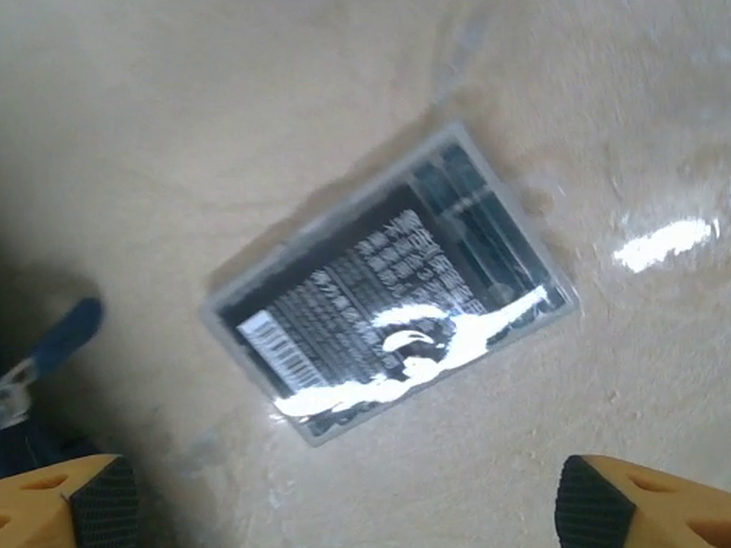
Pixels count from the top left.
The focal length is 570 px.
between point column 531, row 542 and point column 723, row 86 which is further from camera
point column 531, row 542
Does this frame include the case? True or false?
true
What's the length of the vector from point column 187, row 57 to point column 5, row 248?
8.9 centimeters
